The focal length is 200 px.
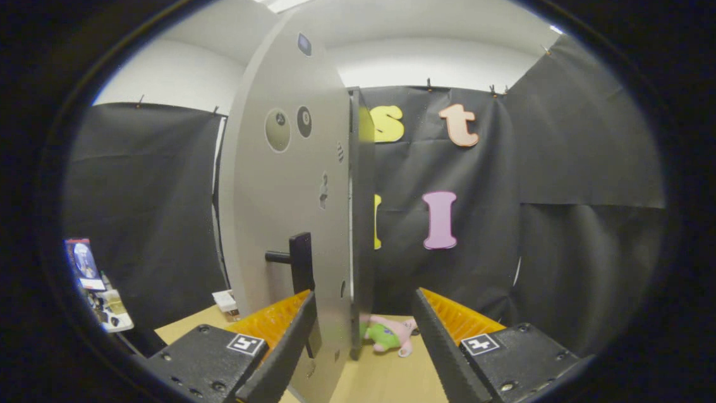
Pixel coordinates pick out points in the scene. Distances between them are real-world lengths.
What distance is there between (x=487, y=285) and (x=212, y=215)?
1.64 metres

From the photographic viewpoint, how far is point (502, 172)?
79.2 centimetres

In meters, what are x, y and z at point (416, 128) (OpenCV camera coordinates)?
(0.287, -0.421, 0.932)

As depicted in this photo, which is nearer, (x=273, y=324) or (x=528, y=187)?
(x=273, y=324)

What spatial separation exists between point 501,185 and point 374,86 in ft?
3.01

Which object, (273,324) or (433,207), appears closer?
(273,324)

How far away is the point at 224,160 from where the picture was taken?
0.383 feet

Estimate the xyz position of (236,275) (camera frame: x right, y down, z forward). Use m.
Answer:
(-0.085, 0.058, 0.115)

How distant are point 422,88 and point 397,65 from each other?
29.2 cm

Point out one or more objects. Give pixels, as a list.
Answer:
- wooden table (387, 388)

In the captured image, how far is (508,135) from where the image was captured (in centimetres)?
77.9

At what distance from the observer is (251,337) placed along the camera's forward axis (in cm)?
6.5

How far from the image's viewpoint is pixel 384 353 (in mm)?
504

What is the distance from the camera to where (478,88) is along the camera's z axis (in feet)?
2.73

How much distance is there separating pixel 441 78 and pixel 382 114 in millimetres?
476

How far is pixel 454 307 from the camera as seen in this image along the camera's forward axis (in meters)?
0.11

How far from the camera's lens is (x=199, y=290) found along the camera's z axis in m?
0.84

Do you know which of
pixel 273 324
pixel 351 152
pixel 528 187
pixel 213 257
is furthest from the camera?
pixel 213 257
